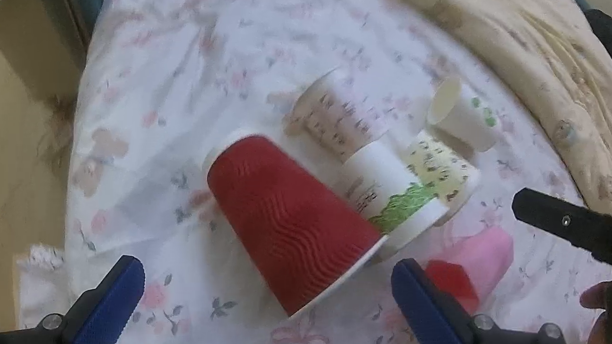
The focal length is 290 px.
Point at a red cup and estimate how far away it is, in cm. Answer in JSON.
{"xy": [303, 238], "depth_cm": 16.4}
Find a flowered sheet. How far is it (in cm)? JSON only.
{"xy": [214, 31], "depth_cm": 31.4}
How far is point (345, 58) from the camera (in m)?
0.335
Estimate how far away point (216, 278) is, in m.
0.213
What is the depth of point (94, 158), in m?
0.227
